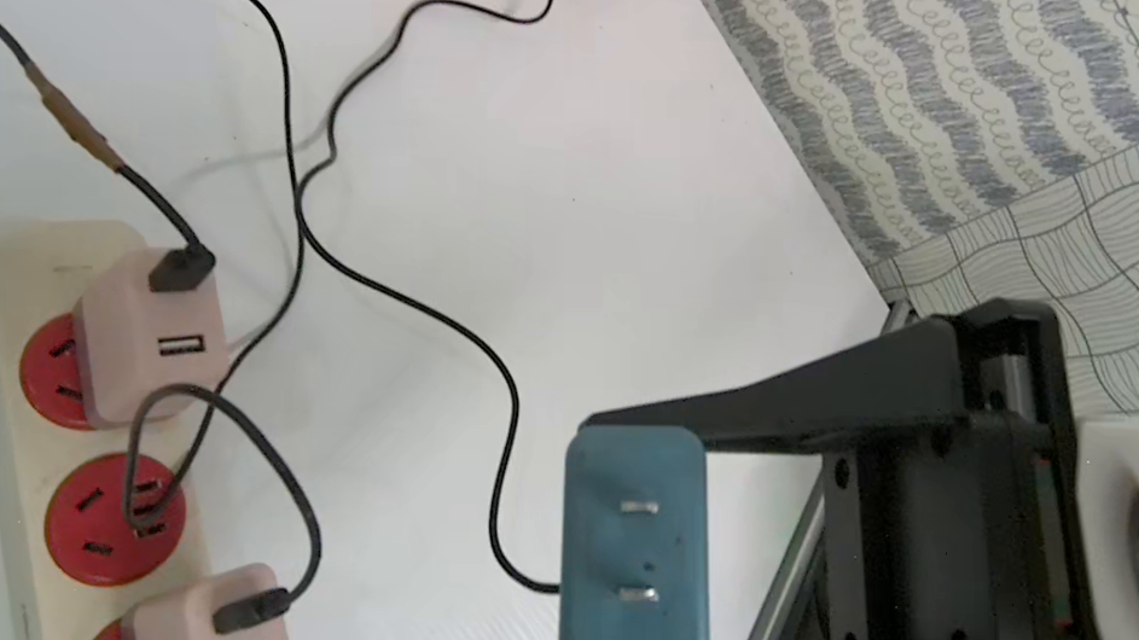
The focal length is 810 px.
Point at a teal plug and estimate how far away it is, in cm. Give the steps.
Position in the image: (635, 603)
Edge pixels: (563, 557), (707, 554)
Size in the image = √((707 − 563)² + (557 − 554)²) = 144 px
Actual size ≈ 2.6 cm
Depth = focal length × actual size / size in the image = 810 × 2.6 / 144 = 14.6 cm
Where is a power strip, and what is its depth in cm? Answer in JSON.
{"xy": [40, 266], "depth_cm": 25.4}
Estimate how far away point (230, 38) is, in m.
0.356
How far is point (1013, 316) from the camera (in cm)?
18.3
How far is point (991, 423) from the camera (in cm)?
17.2
